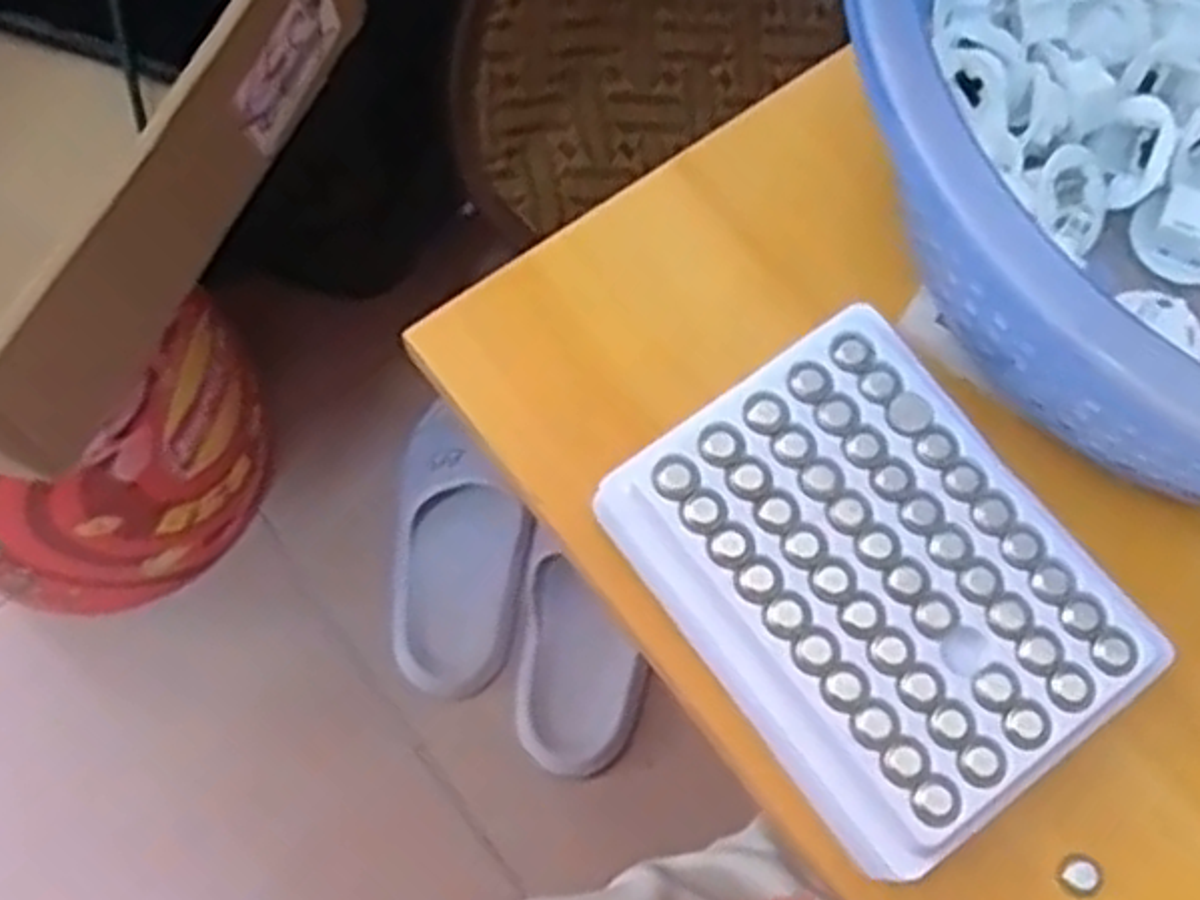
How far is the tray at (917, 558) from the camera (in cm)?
32.0
